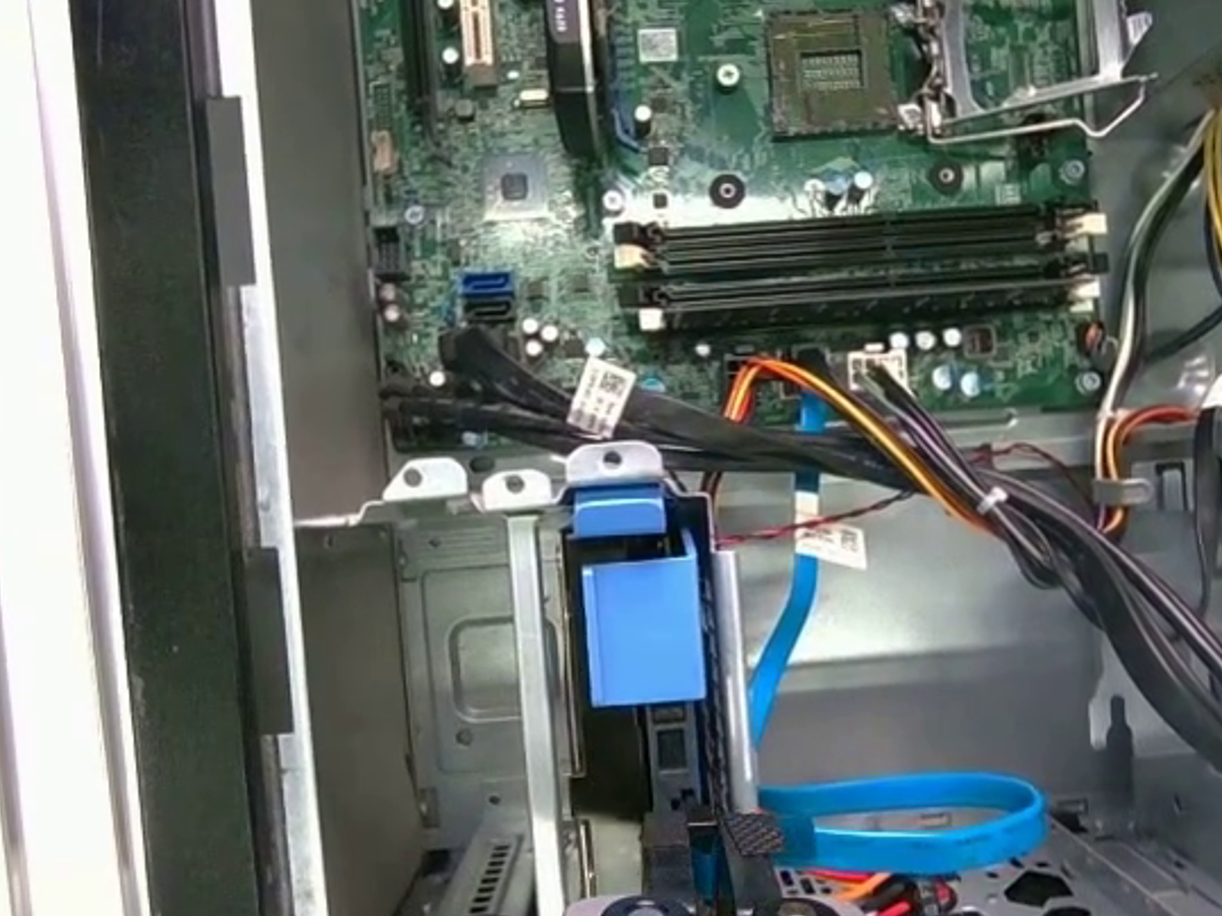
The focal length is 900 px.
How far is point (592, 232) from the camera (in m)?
0.30
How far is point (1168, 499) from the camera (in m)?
0.27
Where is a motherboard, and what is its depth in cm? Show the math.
Location: (669, 168)
Opposite edges: (368, 183), (1089, 183)
Apparent span = 1089 - 368 = 721 px
Actual span ≈ 24.7 cm
Distance from the camera = focal length × actual span / apparent span = 900 × 24.7 / 721 = 30.8 cm
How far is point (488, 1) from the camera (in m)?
0.30
